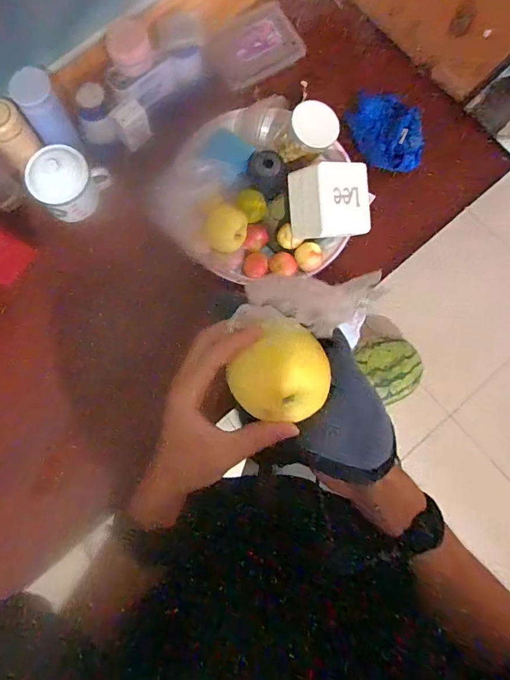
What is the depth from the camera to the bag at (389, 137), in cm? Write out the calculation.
Edges: (384, 93), (384, 172)
True span across the view ≈ 14.1 cm
Apparent span = 172 - 93 = 79 px
Focal length ≈ 410 px
Distance = focal length × true span / apparent span = 410 × 14.1 / 79 = 73.2 cm
